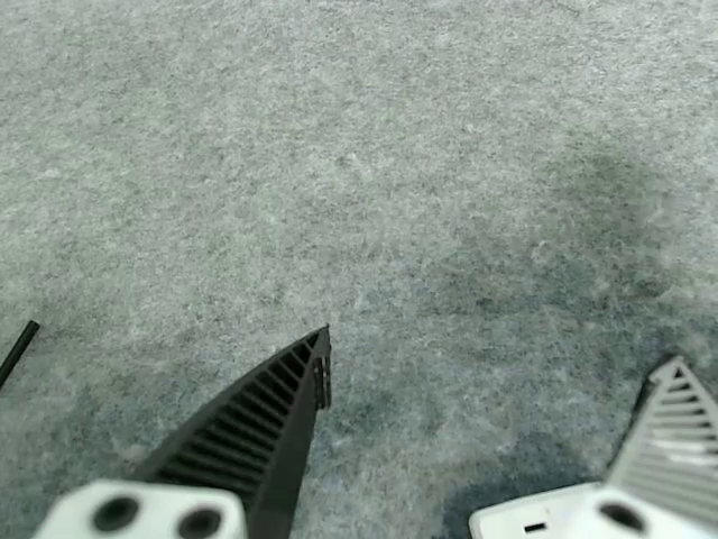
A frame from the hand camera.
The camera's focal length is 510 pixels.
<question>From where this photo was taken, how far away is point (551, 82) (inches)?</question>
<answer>approximately 10.9 in</answer>
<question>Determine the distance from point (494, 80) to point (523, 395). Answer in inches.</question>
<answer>approximately 7.0 in</answer>
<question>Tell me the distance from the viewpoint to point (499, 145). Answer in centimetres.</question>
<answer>approximately 25.5 cm</answer>
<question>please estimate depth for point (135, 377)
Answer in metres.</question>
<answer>approximately 0.204 m</answer>
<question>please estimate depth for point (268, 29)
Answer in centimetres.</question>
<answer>approximately 32.0 cm</answer>
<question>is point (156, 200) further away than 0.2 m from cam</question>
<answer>yes</answer>
